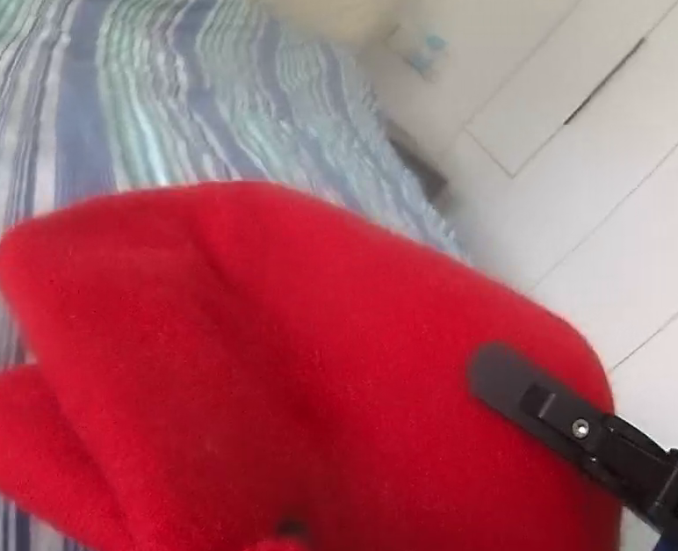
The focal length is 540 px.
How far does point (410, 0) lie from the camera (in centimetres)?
169.0

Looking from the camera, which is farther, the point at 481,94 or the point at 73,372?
the point at 481,94

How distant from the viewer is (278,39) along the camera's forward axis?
1252mm

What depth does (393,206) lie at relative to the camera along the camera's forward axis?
2.965 feet

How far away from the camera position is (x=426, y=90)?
6.362 feet

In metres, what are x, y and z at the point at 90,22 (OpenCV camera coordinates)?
(-0.363, -0.429, 0.744)

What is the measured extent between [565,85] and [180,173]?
68.14 inches

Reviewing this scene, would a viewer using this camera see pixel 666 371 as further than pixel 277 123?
Yes

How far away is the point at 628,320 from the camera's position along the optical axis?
134.4 cm

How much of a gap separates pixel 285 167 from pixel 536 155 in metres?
1.346

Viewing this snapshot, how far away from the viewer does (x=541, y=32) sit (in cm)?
189.0

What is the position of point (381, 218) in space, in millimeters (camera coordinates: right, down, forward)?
(65, -86, 809)

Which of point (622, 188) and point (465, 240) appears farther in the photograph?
point (465, 240)

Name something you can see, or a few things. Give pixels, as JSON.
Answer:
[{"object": "red garment", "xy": [270, 361]}]

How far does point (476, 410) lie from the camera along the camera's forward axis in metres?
0.161

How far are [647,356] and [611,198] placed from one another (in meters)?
0.494

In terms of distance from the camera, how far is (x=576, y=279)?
59.48 inches

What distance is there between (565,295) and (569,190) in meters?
0.355
